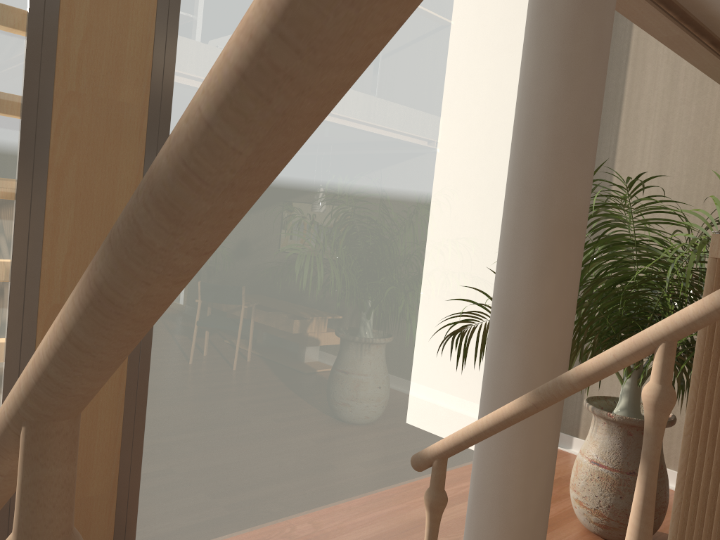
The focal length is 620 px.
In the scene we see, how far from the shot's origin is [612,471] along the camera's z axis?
334cm

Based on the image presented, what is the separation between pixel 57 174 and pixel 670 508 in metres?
4.01

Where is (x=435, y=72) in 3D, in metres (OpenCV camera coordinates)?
(0.45, -1.16, 3.68)

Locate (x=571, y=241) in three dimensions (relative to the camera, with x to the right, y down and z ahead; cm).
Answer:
(49, -7, 145)

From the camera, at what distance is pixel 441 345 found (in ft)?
12.5

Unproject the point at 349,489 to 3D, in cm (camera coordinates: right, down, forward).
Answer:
(-6, 127, 361)

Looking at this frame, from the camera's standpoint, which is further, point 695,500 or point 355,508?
point 355,508

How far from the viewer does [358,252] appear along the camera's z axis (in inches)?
135

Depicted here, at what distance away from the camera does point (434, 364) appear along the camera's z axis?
4016mm

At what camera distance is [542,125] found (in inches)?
56.7

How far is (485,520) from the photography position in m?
1.52

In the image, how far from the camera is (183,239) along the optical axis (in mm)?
239

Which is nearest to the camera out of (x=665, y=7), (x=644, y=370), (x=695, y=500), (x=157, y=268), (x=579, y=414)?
(x=157, y=268)

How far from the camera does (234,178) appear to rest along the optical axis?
22 centimetres

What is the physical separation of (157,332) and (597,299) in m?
2.19

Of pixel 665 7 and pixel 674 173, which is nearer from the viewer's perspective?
pixel 665 7

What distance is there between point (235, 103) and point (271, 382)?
119 inches

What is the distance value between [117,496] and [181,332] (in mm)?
729

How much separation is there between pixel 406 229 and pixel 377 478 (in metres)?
1.51

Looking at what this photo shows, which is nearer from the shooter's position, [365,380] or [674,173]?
[365,380]

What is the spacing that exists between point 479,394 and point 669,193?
6.47 feet

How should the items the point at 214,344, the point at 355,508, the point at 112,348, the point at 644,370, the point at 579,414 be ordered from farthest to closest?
the point at 579,414 → the point at 355,508 → the point at 644,370 → the point at 214,344 → the point at 112,348

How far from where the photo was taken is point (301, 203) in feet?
10.3
